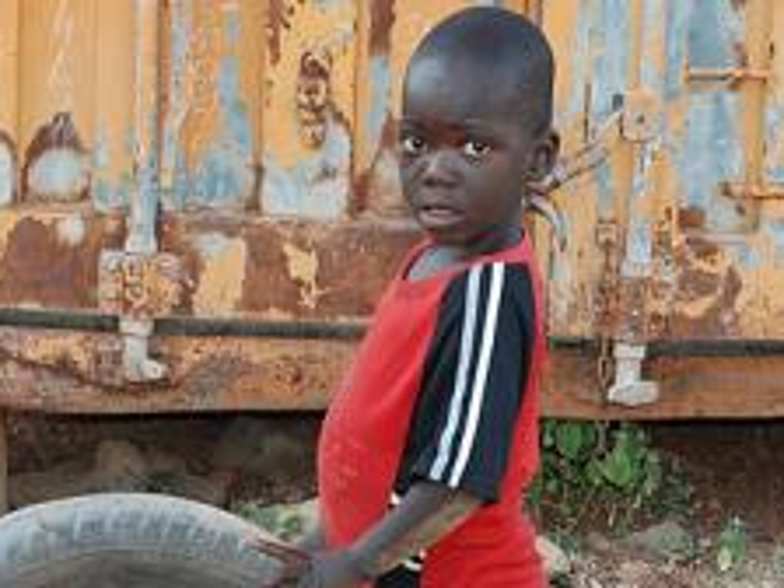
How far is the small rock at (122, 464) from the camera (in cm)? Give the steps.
Endpoints: (90, 470), (148, 470)
Real span ≈ 15.4 cm
Span in the image = 148 - 90 = 58 px
Focal length ≈ 4210 px
Depth = focal length * real span / span in the image = 4210 * 15.4 / 58 = 1117.8 cm
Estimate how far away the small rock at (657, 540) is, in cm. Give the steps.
Endpoints: (625, 540), (696, 540)
Real span ≈ 18.0 cm
Span in the image = 696 - 625 = 71 px
Depth = focal length * real span / span in the image = 4210 * 18.0 / 71 = 1067.3 cm
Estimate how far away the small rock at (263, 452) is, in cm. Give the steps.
Endpoints: (213, 448), (314, 451)
Real span ≈ 27.1 cm
Span in the image = sqrt((314 - 213)^2 + (451 - 448)^2) = 101 px
Depth = focal length * real span / span in the image = 4210 * 27.1 / 101 = 1129.6 cm
